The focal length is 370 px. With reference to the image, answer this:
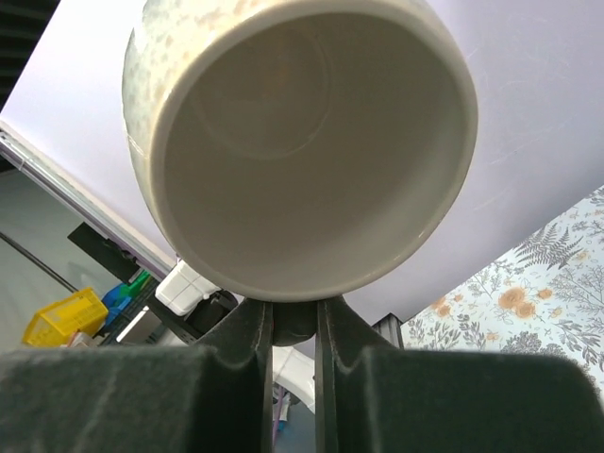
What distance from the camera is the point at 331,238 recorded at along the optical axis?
0.120 m

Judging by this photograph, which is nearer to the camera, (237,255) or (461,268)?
(237,255)

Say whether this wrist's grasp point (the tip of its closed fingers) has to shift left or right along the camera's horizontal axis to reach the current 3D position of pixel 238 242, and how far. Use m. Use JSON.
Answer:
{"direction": "left", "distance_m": 0.018}

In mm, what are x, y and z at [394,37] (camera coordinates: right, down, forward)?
(22, -46, 88)

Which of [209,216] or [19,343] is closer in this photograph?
[209,216]

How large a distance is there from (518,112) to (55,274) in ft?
10.477

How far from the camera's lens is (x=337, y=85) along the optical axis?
0.126 m

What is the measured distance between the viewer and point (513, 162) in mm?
699

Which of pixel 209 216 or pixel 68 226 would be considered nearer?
pixel 209 216

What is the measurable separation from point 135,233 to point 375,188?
838mm

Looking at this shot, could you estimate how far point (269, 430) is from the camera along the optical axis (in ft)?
0.273

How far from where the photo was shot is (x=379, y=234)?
0.113 metres

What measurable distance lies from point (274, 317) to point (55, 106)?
0.879 metres

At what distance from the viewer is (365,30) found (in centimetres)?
9.7

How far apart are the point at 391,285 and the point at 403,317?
92 mm

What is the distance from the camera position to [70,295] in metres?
2.624

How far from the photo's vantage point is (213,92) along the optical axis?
12.3 cm

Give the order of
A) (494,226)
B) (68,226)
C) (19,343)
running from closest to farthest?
1. (494,226)
2. (19,343)
3. (68,226)

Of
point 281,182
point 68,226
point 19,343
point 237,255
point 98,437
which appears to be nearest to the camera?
point 98,437

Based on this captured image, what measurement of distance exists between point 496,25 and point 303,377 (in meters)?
0.658

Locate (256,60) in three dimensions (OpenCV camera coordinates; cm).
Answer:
(-1.5, -5.6, 12.2)

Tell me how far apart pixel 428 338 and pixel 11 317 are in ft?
9.585

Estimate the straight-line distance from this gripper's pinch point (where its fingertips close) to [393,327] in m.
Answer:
0.738

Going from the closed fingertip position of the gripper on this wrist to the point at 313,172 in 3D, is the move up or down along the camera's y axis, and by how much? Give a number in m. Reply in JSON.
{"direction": "up", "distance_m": 0.040}

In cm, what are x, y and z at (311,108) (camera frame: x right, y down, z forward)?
(0.3, -4.4, 13.4)

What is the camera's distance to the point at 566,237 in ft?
2.053

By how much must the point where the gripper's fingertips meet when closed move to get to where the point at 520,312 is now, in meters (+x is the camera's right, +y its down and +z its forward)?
(0.350, 0.112, 0.439)
